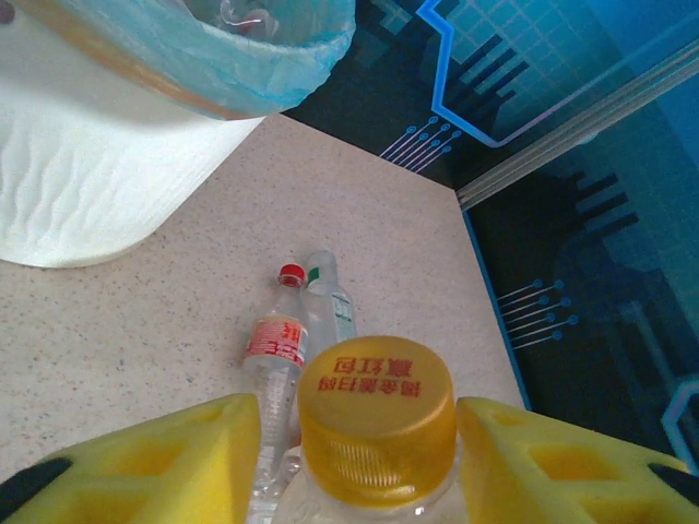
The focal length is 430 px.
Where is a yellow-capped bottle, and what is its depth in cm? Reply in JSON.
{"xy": [377, 414], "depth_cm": 7.9}
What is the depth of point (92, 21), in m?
0.16
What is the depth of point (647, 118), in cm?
75.7
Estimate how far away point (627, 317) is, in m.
0.74
